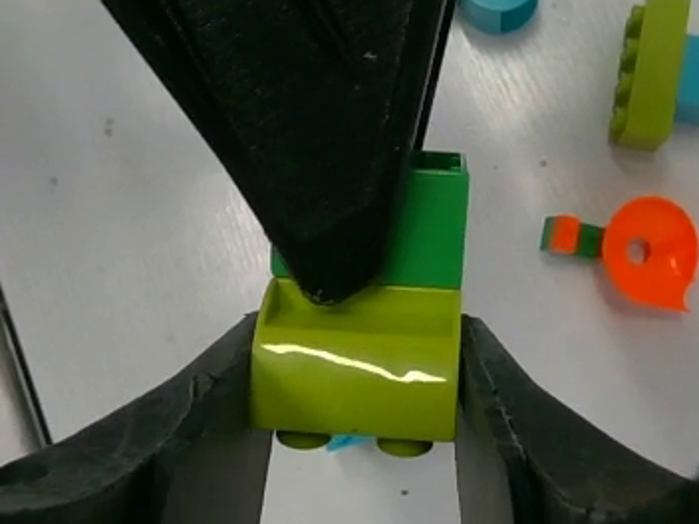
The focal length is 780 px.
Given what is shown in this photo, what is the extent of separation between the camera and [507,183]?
0.371 m

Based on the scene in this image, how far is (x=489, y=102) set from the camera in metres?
0.375

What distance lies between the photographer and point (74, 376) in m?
0.408

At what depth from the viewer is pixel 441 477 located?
36.9cm

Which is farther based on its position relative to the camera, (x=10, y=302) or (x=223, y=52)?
(x=10, y=302)

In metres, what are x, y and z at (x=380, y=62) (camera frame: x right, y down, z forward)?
(0.004, -0.028, 0.110)

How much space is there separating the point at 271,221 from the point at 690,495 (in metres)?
0.090

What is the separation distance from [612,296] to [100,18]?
0.985 feet

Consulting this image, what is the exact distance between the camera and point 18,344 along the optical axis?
41.7 centimetres

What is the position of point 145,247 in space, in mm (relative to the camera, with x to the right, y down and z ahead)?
(-104, -8, 405)

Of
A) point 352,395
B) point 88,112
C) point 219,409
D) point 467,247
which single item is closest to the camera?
point 219,409

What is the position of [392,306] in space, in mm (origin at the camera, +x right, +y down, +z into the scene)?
(7, 7, 128)

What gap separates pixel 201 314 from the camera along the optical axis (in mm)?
397

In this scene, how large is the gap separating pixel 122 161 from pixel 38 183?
0.157ft

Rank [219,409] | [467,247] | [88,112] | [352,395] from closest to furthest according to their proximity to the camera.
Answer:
1. [219,409]
2. [352,395]
3. [467,247]
4. [88,112]

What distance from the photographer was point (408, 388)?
121mm

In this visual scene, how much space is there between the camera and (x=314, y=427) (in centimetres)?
12.6

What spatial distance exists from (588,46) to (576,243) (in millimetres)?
101

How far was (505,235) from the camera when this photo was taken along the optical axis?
1.214 ft

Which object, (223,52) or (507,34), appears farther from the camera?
(507,34)

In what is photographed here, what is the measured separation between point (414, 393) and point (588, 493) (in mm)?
54

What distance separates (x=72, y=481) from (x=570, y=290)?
0.316 metres
